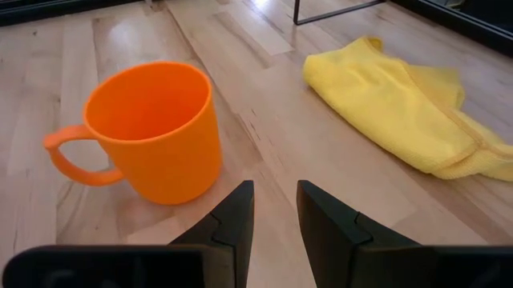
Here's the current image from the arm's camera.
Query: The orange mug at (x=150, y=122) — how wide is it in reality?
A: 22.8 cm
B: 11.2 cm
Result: B
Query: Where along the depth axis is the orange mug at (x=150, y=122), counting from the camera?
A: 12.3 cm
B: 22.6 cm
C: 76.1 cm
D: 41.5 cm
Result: B
